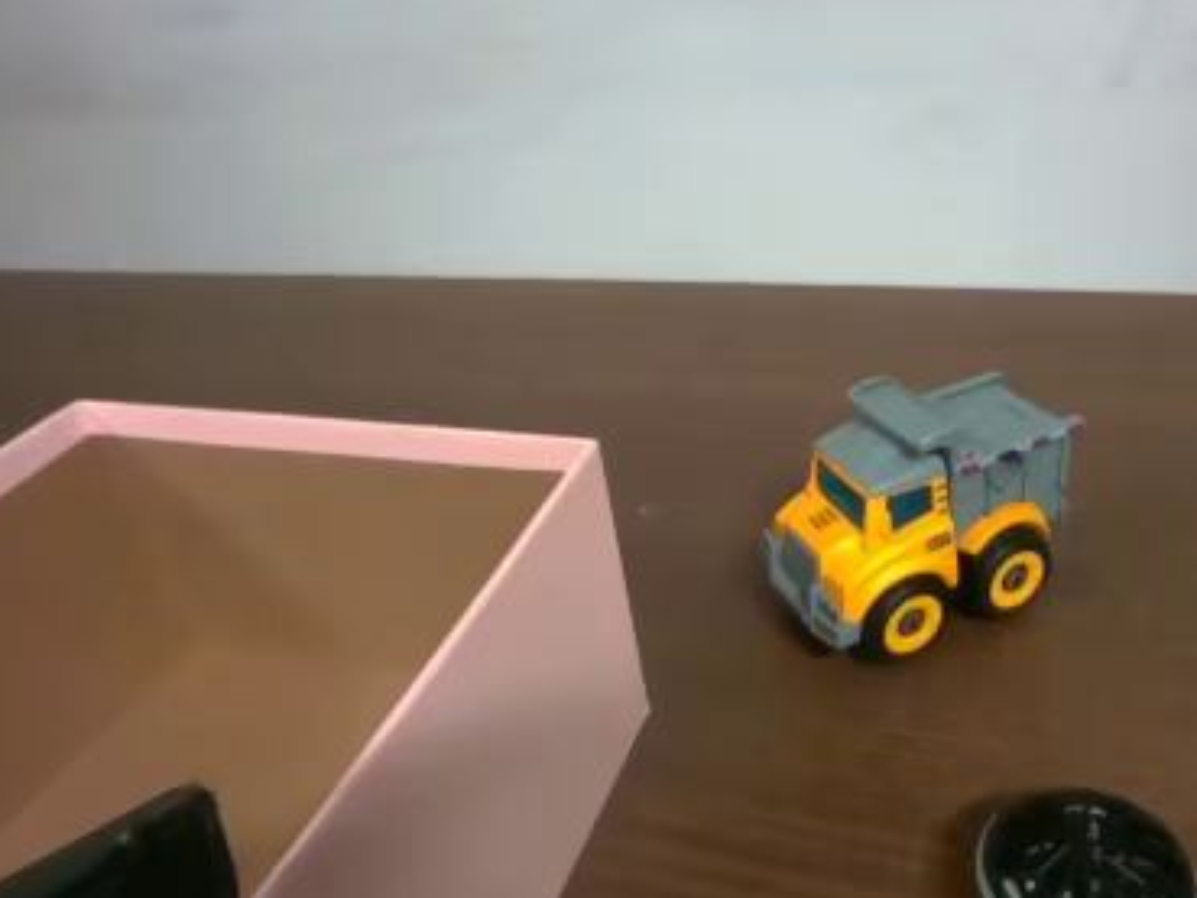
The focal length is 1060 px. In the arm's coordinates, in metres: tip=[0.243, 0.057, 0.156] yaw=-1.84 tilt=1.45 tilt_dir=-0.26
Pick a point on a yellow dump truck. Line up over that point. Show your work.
Yellow dump truck: at (919, 513)
Spot straight below the gripper: below the image
Offset right in the image ~ 0.046 m
Offset up in the image ~ 0.218 m
Image right, in the arm's axes = (cos(yaw), sin(yaw)) = (cos(-1.84), sin(-1.84)) = (-0.266, -0.964)
Image up, in the arm's axes = (-sin(yaw), cos(yaw)) = (0.964, -0.266)
Move = offset right * image right + offset up * image up = 0.046 * (-0.266, -0.964) + 0.218 * (0.964, -0.266) = (0.198, -0.102) m
New position = tip + move = (0.243, 0.057) + (0.198, -0.102) = (0.441, -0.045) m
Distance to move = sqrt(0.198**2 + (-0.102)**2) = 0.223 m
Lined up to begin with (within 0.02 m)? 0.223 >= 0.02, so no
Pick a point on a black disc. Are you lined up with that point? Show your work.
Black disc: at (1085, 886)
Spot straight below the gripper: below the image
Offset right in the image ~ 0.070 m
Offset up in the image ~ 0.099 m
Image right, in the arm's axes = (cos(yaw), sin(yaw)) = (cos(-1.84), sin(-1.84)) = (-0.266, -0.964)
Image up, in the arm's axes = (-sin(yaw), cos(yaw)) = (0.964, -0.266)
Move = offset right * image right + offset up * image up = 0.070 * (-0.266, -0.964) + 0.099 * (0.964, -0.266) = (0.077, -0.094) m
New position = tip + move = (0.243, 0.057) + (0.077, -0.094) = (0.320, -0.037) m
Distance to move = sqrt(0.077**2 + (-0.094)**2) = 0.122 m
Lined up (within 0.02 m)? 0.122 >= 0.02, so no
